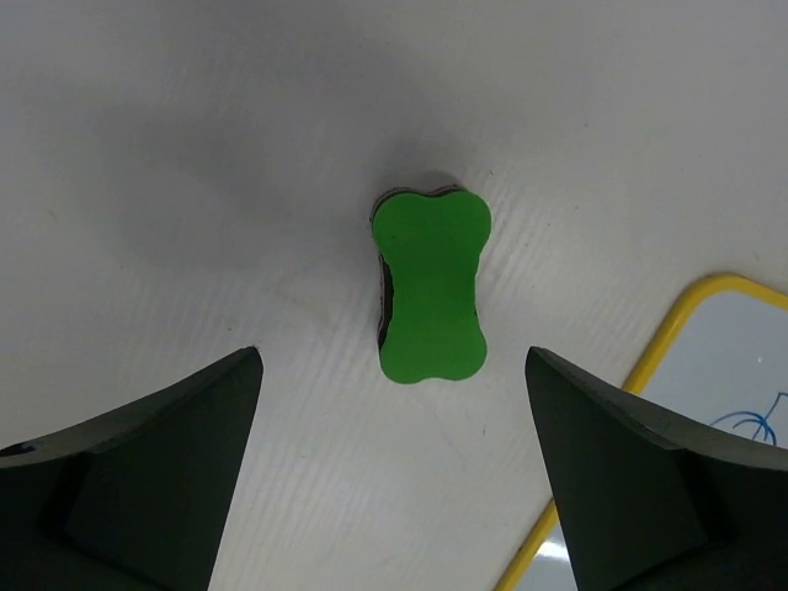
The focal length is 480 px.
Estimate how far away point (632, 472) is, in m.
0.083
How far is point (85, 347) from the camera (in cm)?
18.7
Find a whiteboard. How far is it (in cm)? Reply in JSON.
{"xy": [739, 357], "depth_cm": 21.3}
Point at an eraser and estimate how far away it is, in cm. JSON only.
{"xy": [430, 286], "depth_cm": 17.5}
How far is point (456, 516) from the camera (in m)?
0.233
